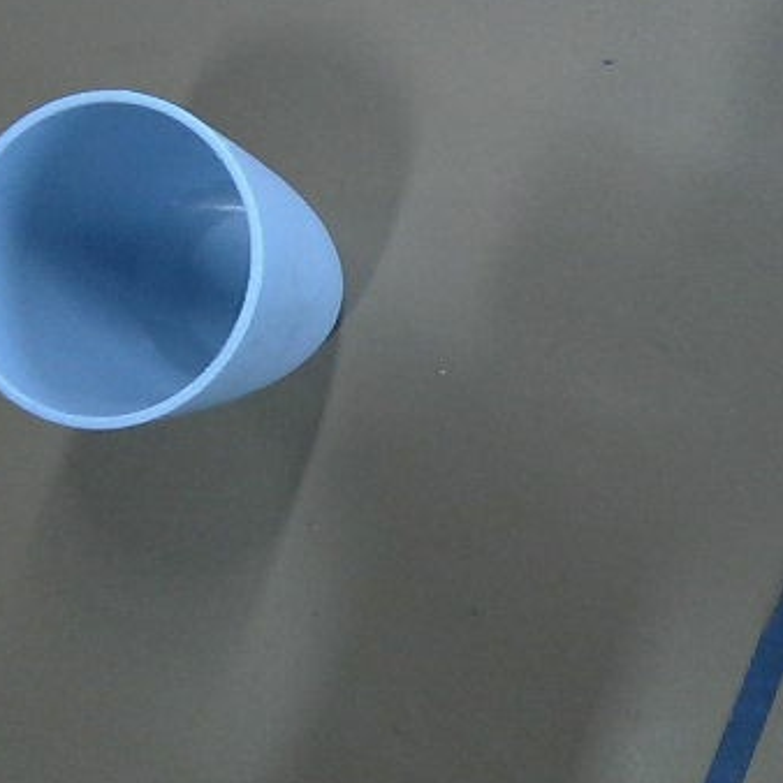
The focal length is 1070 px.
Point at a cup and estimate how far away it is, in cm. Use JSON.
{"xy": [142, 276], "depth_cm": 33.2}
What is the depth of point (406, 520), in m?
0.336
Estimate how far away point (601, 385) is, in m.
0.331
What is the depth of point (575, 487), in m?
0.329
